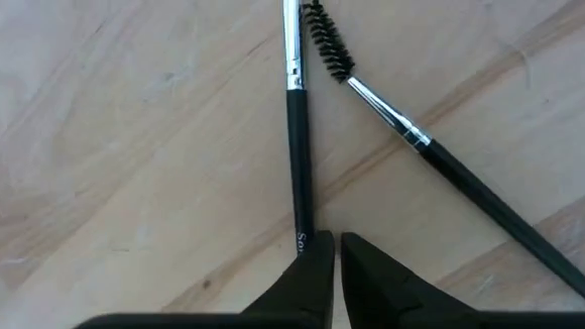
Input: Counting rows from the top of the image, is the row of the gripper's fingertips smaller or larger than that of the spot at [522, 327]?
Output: smaller
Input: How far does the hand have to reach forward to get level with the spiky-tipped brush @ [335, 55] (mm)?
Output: 7
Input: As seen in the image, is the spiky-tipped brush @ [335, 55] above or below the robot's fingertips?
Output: above
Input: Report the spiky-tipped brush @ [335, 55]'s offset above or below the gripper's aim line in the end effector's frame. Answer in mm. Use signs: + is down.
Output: -58
